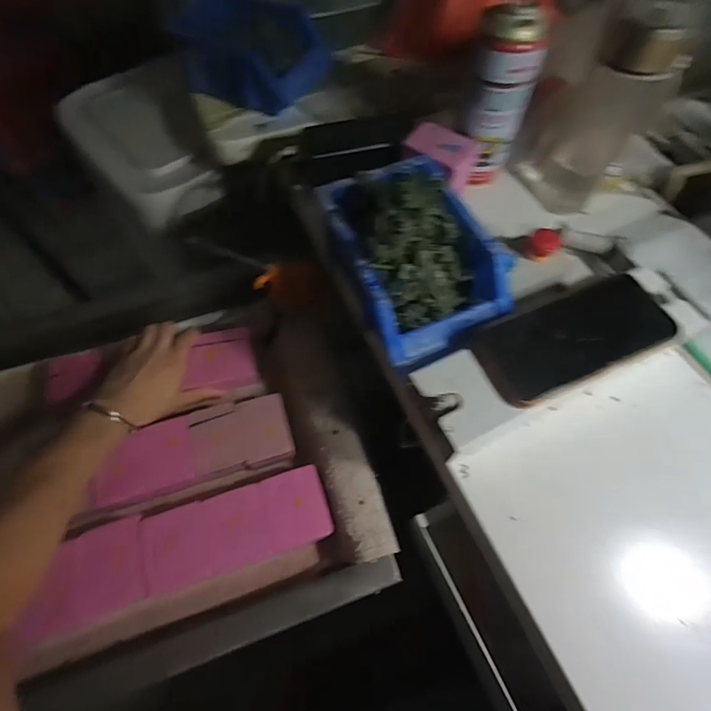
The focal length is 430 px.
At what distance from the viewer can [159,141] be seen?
2.028 ft

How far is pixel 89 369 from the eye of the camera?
19.12 inches

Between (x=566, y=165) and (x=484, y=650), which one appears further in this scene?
(x=566, y=165)

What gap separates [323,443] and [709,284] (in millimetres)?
414

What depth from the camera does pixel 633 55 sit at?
1.205ft

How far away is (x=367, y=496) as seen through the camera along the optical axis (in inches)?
15.97

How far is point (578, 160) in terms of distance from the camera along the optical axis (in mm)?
472

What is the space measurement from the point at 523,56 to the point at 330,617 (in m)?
0.811

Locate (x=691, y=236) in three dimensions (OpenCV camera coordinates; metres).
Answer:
(0.367, -0.130, 0.472)

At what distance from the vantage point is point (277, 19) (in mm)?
510

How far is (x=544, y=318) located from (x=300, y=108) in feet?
1.374

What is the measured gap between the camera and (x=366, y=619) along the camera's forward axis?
72.7 cm

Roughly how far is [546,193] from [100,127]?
0.627 metres

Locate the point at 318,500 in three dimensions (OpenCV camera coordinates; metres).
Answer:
(-0.037, 0.141, 0.414)

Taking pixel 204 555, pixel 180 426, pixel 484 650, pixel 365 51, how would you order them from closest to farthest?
pixel 484 650 → pixel 204 555 → pixel 180 426 → pixel 365 51

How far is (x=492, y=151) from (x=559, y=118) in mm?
74

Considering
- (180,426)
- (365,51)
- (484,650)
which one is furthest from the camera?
(365,51)

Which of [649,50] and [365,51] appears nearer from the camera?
[649,50]

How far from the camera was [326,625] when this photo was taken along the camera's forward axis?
0.714 metres

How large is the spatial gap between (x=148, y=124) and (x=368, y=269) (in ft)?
1.643

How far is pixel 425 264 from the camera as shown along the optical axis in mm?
365

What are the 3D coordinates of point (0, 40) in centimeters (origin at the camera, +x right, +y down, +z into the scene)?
(-140.2, -123.9, 166.6)

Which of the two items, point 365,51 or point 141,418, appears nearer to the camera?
point 141,418
